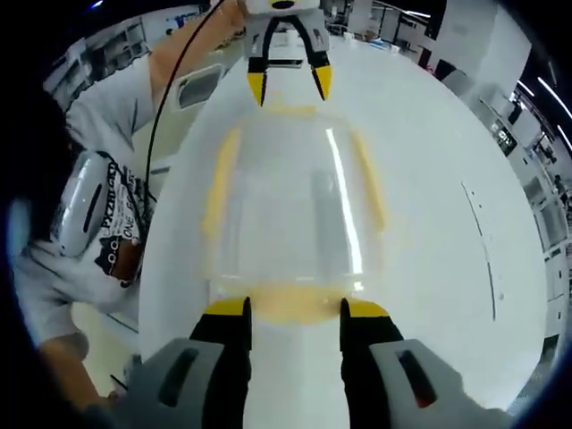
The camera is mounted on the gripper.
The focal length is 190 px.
I'm trying to figure out if the spot at (164,292) or the spot at (429,256) is closer to the camera. Which?
=> the spot at (164,292)
What is the distance between the camera and the spot at (270,122), in centimeters?
=> approx. 31.2 cm
How much distance separates the camera from the spot at (344,204), in centimeters?
=> approx. 23.9 cm
Of the spot at (392,192) and the spot at (223,250), which is a longer way from the camera?
=> the spot at (392,192)
